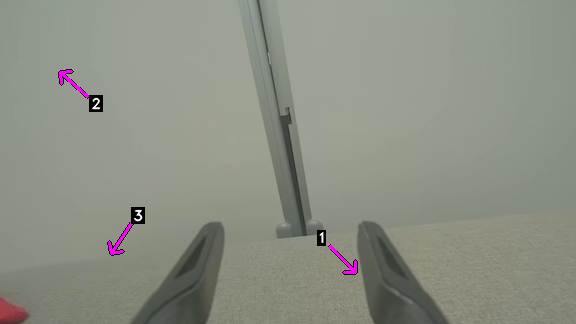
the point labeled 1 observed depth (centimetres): 33.3
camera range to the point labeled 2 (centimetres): 73.3
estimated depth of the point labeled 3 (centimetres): 85.5
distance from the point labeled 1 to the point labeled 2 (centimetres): 75.6
